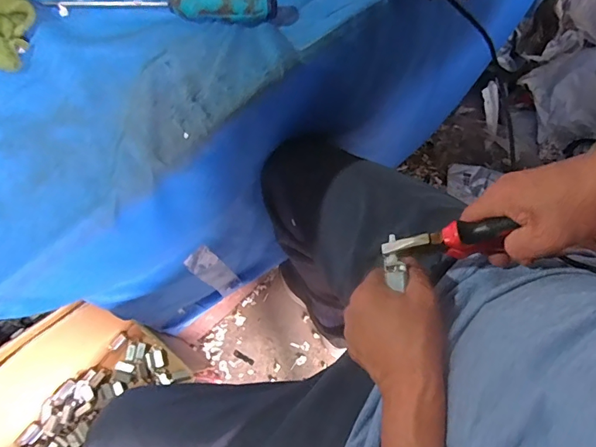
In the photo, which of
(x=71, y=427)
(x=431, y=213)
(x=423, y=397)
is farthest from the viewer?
(x=71, y=427)

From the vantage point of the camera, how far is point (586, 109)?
90.1 centimetres

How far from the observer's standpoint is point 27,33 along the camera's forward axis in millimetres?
486

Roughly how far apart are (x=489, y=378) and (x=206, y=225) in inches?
16.41

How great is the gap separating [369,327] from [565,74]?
87.6cm

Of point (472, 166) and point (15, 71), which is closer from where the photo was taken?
point (15, 71)

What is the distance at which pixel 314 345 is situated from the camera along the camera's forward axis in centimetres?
95.5

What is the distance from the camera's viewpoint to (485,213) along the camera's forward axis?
0.330m

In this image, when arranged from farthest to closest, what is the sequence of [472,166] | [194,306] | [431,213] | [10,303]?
1. [472,166]
2. [194,306]
3. [431,213]
4. [10,303]

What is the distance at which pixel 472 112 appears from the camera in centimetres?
105.8

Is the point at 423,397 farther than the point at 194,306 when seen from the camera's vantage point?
No

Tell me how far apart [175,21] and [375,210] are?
0.280m

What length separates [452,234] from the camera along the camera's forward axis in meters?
0.343

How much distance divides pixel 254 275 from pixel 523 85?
2.382 feet

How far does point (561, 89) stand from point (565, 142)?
116mm

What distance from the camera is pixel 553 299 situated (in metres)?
0.290

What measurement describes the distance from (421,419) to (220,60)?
14.58 inches

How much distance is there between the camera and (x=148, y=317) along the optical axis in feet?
2.431

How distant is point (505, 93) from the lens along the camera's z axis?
0.981 m

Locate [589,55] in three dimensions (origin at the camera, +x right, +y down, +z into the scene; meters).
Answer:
(0.623, -0.358, 0.871)

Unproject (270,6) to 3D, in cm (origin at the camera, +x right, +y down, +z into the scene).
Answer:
(-2.5, -21.4, 44.6)

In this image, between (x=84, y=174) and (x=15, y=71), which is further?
(x=15, y=71)

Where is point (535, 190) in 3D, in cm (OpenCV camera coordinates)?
(17.3, -2.4, 29.9)
